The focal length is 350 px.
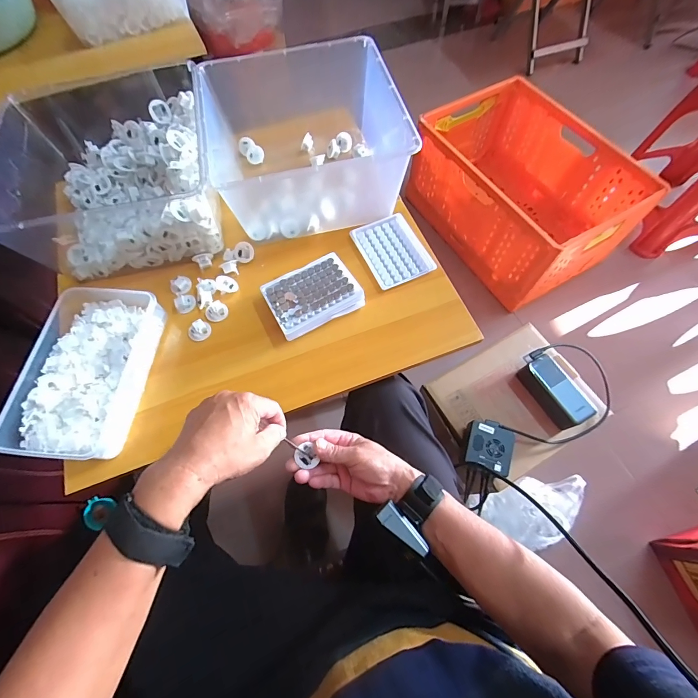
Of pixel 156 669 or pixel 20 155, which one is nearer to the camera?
pixel 156 669

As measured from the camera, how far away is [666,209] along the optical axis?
39.07 inches

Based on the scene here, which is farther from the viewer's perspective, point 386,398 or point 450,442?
point 450,442

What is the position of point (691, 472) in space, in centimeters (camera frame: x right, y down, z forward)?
(82.1, 29.7, 83.2)

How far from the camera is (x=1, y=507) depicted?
52.4 centimetres

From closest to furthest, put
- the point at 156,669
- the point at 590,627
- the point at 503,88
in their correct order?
the point at 590,627 < the point at 156,669 < the point at 503,88

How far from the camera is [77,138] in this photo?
975 millimetres

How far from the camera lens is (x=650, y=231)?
1.014m

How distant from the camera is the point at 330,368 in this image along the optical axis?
1.780 feet

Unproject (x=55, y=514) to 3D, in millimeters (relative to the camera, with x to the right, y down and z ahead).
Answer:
(-494, 278, 585)

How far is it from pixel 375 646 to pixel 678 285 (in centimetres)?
130.9

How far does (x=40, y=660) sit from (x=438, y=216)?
1.194m

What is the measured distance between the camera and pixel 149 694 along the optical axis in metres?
0.401

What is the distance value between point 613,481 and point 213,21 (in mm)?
1661

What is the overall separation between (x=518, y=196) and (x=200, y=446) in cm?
127.7

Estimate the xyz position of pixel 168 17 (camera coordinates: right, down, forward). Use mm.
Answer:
(-396, -726, 761)

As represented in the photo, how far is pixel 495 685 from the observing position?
26.9cm

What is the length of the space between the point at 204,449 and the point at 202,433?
0.057 feet

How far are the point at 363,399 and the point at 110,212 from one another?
51.9cm

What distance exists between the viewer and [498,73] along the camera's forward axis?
1.562 meters

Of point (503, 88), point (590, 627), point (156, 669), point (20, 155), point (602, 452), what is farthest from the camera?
point (503, 88)

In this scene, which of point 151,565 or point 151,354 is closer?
point 151,565

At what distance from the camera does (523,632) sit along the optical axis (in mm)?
343
